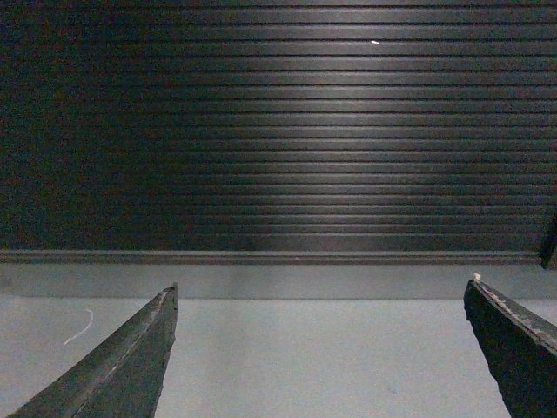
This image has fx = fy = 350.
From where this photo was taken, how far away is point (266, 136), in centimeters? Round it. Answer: 63 centimeters
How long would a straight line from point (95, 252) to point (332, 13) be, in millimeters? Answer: 661 millimeters
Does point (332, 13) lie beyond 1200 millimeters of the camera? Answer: no
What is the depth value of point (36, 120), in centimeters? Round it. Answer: 62 centimeters
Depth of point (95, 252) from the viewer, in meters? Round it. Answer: 0.75 meters
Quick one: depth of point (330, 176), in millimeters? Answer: 665 millimeters
